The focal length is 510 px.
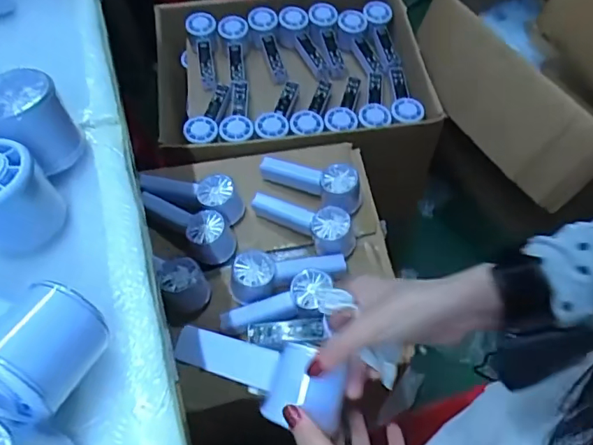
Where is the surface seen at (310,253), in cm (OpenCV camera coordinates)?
(2.0, 4.3, 72.5)

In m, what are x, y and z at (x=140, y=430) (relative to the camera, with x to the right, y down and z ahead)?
(-0.091, 0.122, 0.303)

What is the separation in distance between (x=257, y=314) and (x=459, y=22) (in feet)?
2.291

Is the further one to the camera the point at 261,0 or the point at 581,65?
the point at 261,0

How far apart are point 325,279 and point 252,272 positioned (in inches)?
3.66

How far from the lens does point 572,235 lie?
361mm

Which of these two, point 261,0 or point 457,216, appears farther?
point 457,216

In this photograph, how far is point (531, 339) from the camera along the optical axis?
35.0 cm

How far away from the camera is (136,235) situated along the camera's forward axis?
372mm

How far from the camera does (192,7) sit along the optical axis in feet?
3.260

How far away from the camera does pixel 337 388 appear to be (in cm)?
36.6

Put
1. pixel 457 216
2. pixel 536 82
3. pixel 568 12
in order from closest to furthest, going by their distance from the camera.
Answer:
1. pixel 568 12
2. pixel 536 82
3. pixel 457 216

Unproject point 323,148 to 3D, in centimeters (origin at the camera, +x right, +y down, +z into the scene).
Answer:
(4.2, -11.7, 80.9)

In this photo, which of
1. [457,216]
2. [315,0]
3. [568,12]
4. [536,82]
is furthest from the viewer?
[457,216]

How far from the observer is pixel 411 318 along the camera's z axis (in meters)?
0.367

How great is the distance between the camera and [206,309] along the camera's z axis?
2.255 ft

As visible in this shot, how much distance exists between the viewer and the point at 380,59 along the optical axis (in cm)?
96.1

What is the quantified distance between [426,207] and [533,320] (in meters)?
0.883

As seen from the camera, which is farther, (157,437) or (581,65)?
(581,65)

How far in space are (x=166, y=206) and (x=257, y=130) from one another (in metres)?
0.222

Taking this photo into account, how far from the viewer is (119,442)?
0.298 m

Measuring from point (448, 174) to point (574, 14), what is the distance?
47.1 cm

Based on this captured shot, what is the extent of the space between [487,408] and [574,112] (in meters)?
0.662
